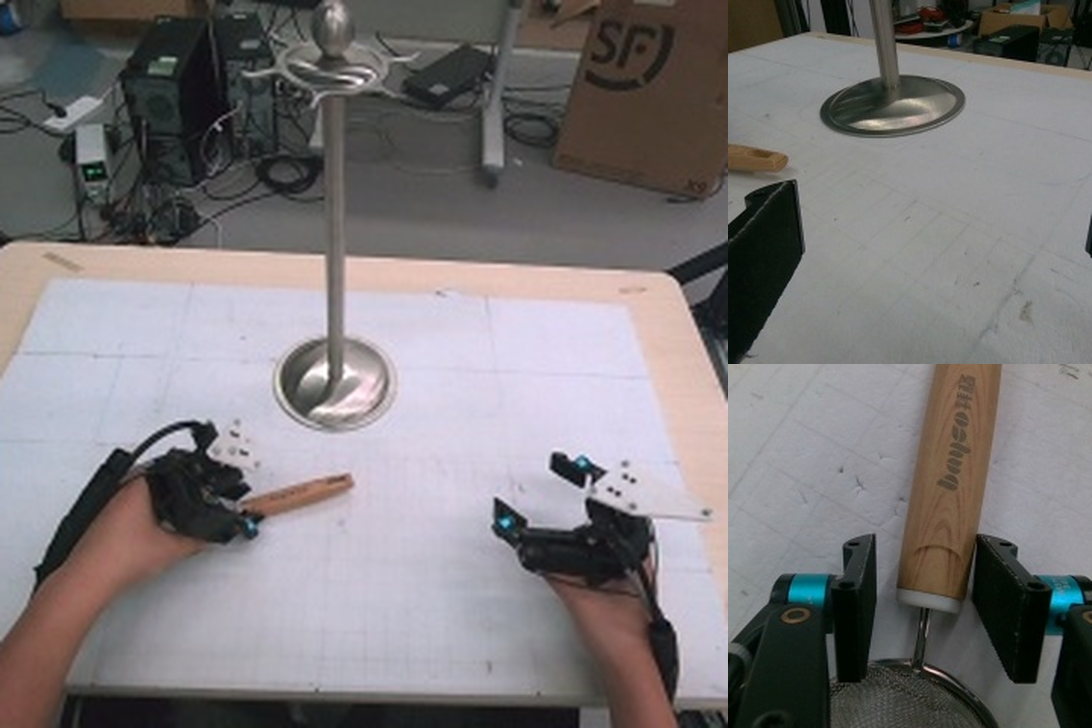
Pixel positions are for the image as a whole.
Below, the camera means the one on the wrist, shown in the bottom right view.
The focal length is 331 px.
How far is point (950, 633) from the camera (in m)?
0.110
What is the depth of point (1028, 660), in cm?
7.3
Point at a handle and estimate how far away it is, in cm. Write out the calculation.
Location: (956, 455)
Edge pixels: (913, 477), (983, 490)
Apparent span = √((983 − 913)² + (490 − 477)²) = 71 px
Actual span ≈ 2.4 cm
Depth = focal length × actual span / apparent span = 331 × 2.4 / 71 = 11.2 cm
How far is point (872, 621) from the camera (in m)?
0.086
